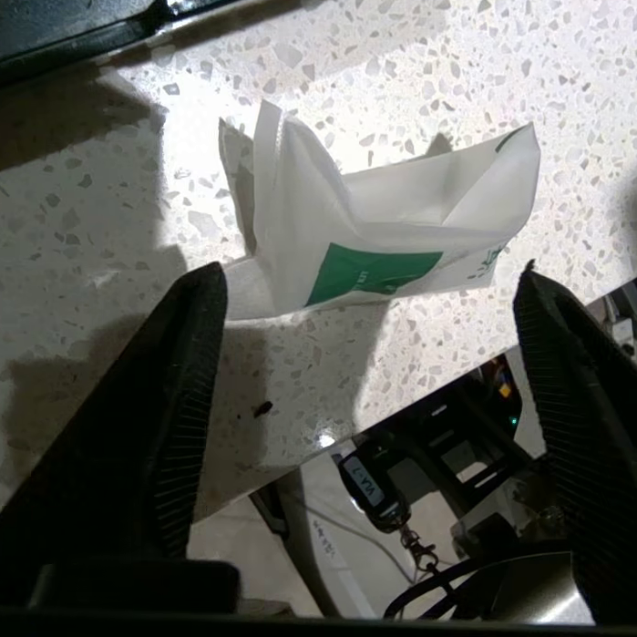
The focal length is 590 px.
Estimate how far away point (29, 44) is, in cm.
13.5
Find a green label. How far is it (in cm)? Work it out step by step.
Pixel: (353, 271)
Edges: (317, 275), (440, 258)
Apparent size = sqrt((440 - 317)**2 + (275 - 258)**2) = 124 px
Physical size ~ 2.9 cm
Distance from the camera = focal length * physical size / apparent size = 590 * 2.9 / 124 = 13.8 cm
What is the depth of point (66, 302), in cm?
15.4
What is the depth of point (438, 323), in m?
0.192
